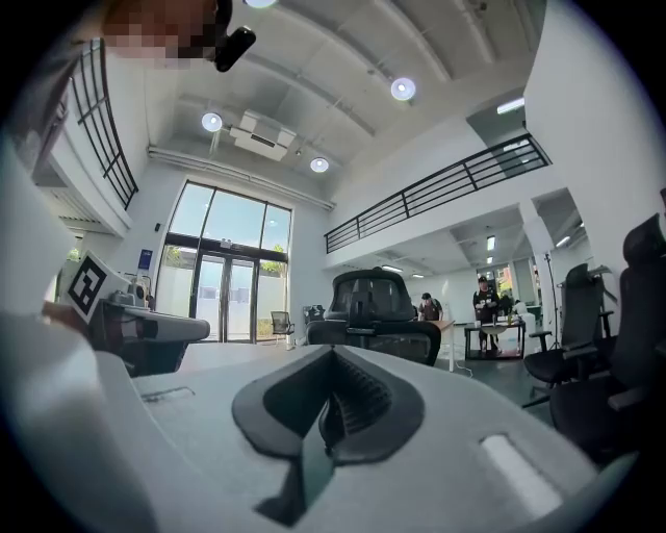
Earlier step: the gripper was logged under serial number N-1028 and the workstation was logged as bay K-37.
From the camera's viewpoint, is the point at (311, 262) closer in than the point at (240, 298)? No
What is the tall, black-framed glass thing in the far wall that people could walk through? It is a glass double door set in a large window.
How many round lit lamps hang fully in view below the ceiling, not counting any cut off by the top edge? Three lamps
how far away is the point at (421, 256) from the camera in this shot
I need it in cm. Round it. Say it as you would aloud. Five hundred six centimetres
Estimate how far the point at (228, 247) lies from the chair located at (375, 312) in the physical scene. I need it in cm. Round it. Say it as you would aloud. Four hundred sixty-nine centimetres
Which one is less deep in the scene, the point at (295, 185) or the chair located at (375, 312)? The chair located at (375, 312)
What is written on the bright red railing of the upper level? The upper level's railing is black, not red, and no writing can be seen on it.
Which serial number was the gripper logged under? The gripper was logged under serial number N-1028.
